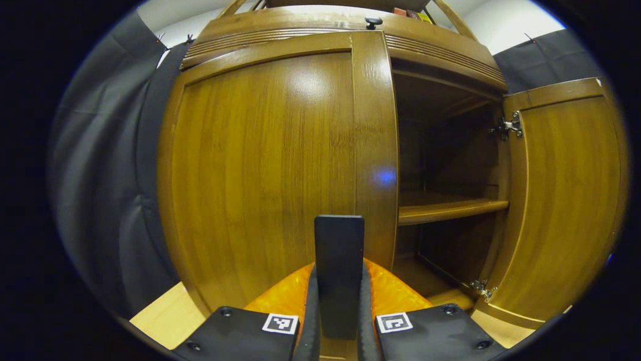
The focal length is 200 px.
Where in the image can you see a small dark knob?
(373, 22)

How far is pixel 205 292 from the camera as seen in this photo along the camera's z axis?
202mm

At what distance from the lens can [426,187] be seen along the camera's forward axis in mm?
556

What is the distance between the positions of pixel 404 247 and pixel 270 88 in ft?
2.192

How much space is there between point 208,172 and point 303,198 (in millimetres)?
112

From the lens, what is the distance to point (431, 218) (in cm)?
23.4

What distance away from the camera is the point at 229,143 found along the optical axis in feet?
0.578

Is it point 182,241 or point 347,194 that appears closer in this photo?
point 347,194

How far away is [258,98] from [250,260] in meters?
0.183

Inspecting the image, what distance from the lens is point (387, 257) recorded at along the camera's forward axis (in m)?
0.153

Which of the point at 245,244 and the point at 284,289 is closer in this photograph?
the point at 284,289

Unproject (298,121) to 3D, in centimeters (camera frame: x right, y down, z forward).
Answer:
(-1.9, -5.8, 16.2)

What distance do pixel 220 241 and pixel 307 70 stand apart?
0.711ft

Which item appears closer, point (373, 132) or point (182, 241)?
point (373, 132)

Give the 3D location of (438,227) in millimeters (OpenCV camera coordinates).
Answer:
(348, 164, 490)

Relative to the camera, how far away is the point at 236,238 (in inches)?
7.04

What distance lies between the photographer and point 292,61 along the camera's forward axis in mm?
158

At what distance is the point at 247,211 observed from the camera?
0.573ft
